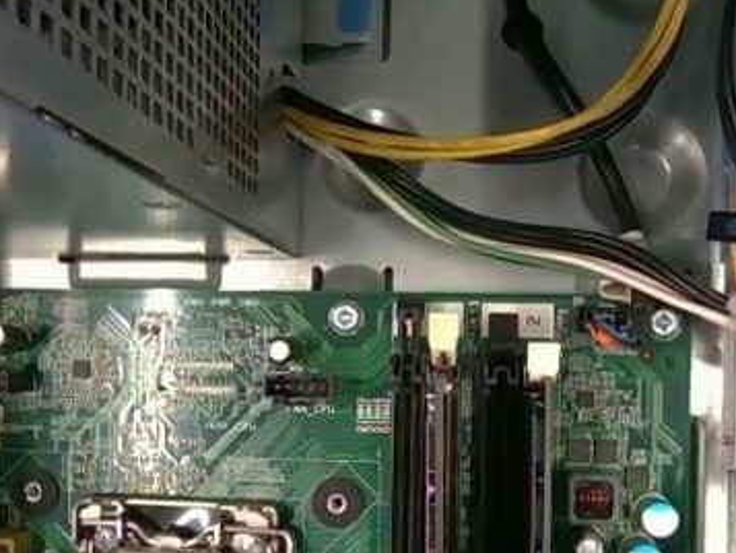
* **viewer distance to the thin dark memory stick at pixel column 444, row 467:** 17.2 cm.
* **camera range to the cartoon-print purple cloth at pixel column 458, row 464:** Can't see any cartoon-print purple cloth.
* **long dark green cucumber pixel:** Not in view.
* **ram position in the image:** column 433, row 506
